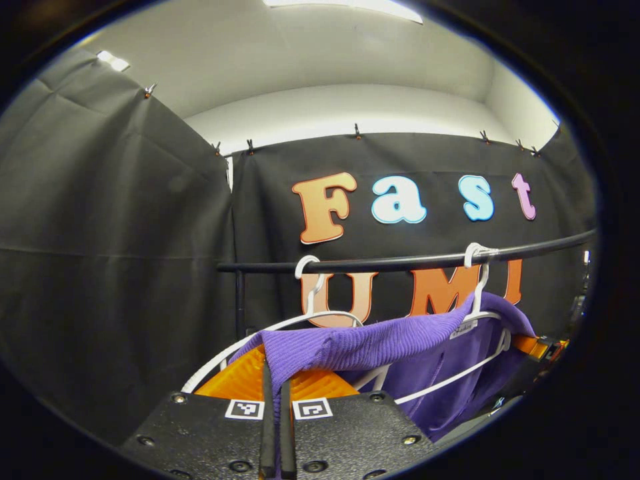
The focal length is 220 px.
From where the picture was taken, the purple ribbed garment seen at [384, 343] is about 12.1 centimeters away.
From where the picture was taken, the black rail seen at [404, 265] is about 23.9 centimeters away.
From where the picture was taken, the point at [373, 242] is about 80.4 centimeters away.
